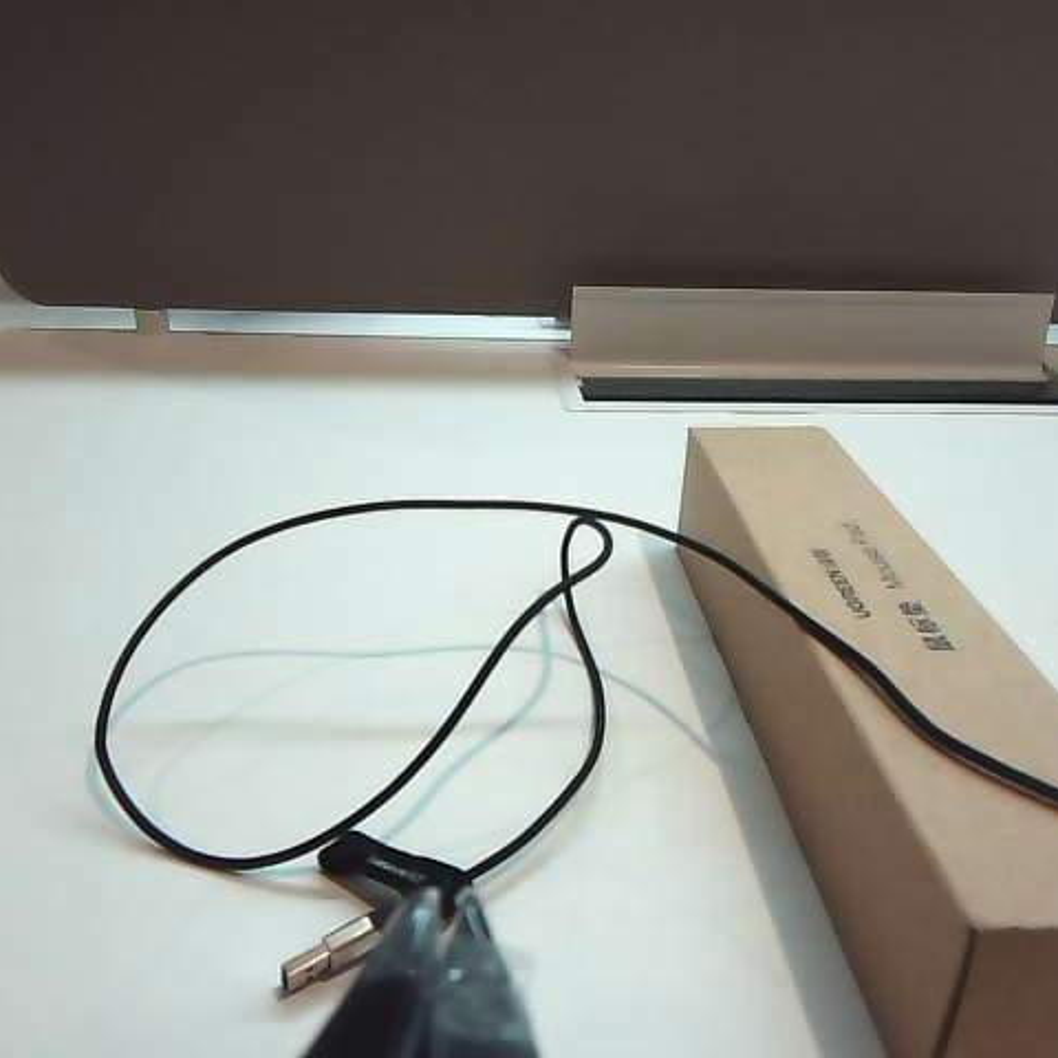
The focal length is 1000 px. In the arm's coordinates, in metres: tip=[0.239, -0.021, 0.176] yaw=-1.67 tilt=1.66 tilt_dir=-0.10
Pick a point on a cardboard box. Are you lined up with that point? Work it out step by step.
Cardboard box: at (944, 827)
Going straight down, the gripper lands: below the image
Offset right in the image ≈ 0.107 m
Offset up in the image ≈ 0.121 m
Image right, in the arm's axes = (cos(yaw), sin(yaw)) = (cos(-1.67), sin(-1.67)) = (-0.099, -0.995)
Image up, in the arm's axes = (-sin(yaw), cos(yaw)) = (0.995, -0.099)
Move = offset right × image right + offset up × image up = 0.107 × (-0.099, -0.995) + 0.121 × (0.995, -0.099) = (0.110, -0.118) m
New position = tip + move = (0.239, -0.021) + (0.110, -0.118) = (0.349, -0.139) m
Length of the move = √(0.110² + (-0.118)²) = 0.161 m
Lined up (within 0.02 m)? 0.161 ≥ 0.02, so no
